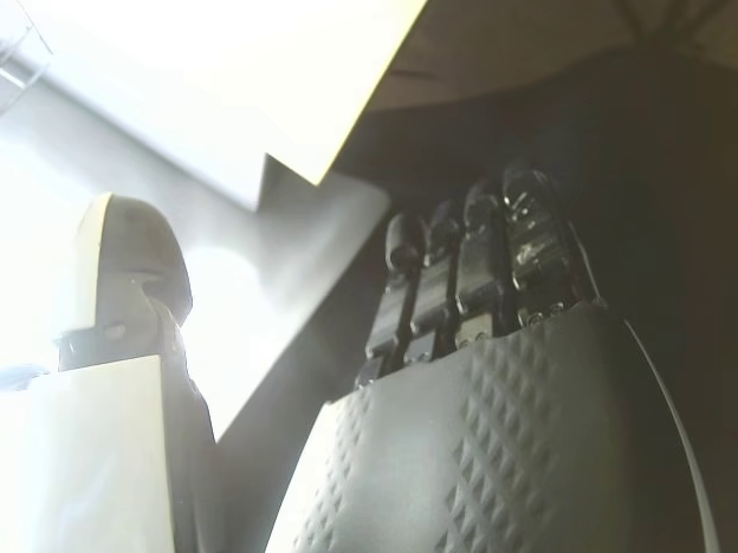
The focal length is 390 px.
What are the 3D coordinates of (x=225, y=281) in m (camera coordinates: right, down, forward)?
(-0.154, 0.006, 0.432)

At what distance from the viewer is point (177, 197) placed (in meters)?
0.42

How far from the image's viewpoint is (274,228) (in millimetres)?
446

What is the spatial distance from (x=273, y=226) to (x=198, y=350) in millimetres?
155

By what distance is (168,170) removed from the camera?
42.3 cm

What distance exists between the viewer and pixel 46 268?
39.1 centimetres

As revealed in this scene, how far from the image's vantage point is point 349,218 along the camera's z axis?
0.47 meters

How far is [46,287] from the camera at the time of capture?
0.39 meters

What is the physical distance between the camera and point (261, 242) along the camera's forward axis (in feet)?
1.45

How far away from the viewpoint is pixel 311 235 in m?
0.45

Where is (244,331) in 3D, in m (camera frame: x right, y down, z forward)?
(-0.135, 0.060, 0.433)

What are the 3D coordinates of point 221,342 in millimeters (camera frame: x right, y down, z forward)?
(-157, 71, 429)

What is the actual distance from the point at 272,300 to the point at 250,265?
4.5 cm

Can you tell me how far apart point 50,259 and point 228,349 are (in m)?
0.18

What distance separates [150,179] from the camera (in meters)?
0.42
